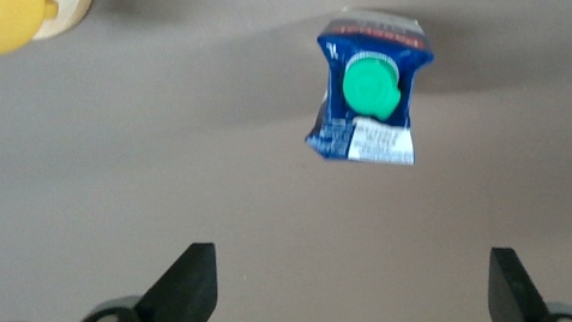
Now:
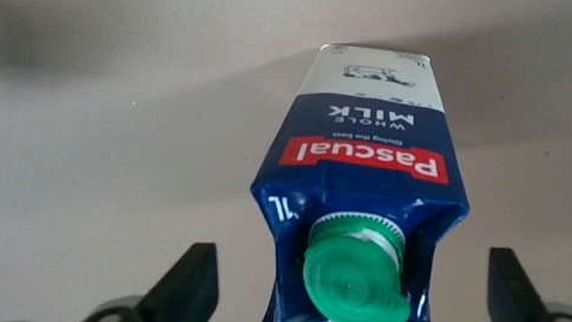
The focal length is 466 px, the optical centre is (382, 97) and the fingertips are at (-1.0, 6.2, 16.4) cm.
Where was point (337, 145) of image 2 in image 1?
[362, 29]
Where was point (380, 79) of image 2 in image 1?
[385, 19]
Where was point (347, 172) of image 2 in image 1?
[368, 38]
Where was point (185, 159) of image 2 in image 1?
[233, 90]
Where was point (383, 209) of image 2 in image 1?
[387, 54]
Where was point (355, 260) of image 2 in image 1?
[372, 72]
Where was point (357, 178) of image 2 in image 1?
[374, 40]
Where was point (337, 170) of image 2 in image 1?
[363, 37]
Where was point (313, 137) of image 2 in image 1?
[349, 26]
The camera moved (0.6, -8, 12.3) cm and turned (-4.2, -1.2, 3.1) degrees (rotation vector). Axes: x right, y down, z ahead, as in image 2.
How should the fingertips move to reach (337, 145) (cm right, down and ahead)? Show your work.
Match in image 1: (362, 29)
Lens distortion: small
Without the rotation = (362, 29) rotated by (4.2, 1.2, -3.1) degrees = (367, -5)
Parallax in y = -5 - 145 = -150 px
Pixels from centre = -5 - 97 = -102 px
Depth = (focal length · move down - pixels from centre · move ahead) / parallax = (466 · (-8) - (-102) · 12.3) / (-150) = (-3728 - (-1254.6)) / (-150) = -2473.4 / (-150) = 16.5 cm
Right of the camera = (x - centre x) · depth / focal length = (337 - 382) · 16.5 / 466 = -1.6 cm
Down from the camera = (y - centre y) · depth / focal length = (145 - 97) · 16.5 / 466 = 1.7 cm
From the fingertips = (right, down, depth) - fingertips = (-1.6, 1.7, 16.5) - (-1.0, 6.2, 16.4) = (-0.6, -4.5, 0.1) cm
If I closed now, would that point be between the fingertips? no
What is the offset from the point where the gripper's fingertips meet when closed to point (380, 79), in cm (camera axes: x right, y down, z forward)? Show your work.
Match in image 1: (385, 19)
Lens distortion: small
Without the rotation = (385, 19) rotated by (4.2, 1.2, -3.1) degrees = (390, -17)
Parallax in y = -17 - 79 = -96 px
Pixels from centre = -17 - 97 = -114 px
Depth = (focal length · move down - pixels from centre · move ahead) / parallax = (466 · (-8) - (-114) · 12.3) / (-96) = (-3728 - (-1402.2)) / (-96) = -2325.8 / (-96) = 24.2 cm
Right of the camera = (x - centre x) · depth / focal length = (380 - 382) · 24.2 / 466 = -0.1 cm
Down from the camera = (y - centre y) · depth / focal length = (79 - 97) · 24.2 / 466 = -0.9 cm
From the fingertips = (right, down, depth) - fingertips = (-0.1, -0.9, 24.2) - (-1.0, 6.2, 16.4) = (0.9, -7.1, 7.8) cm
If I closed now, would that point be between the fingertips? no
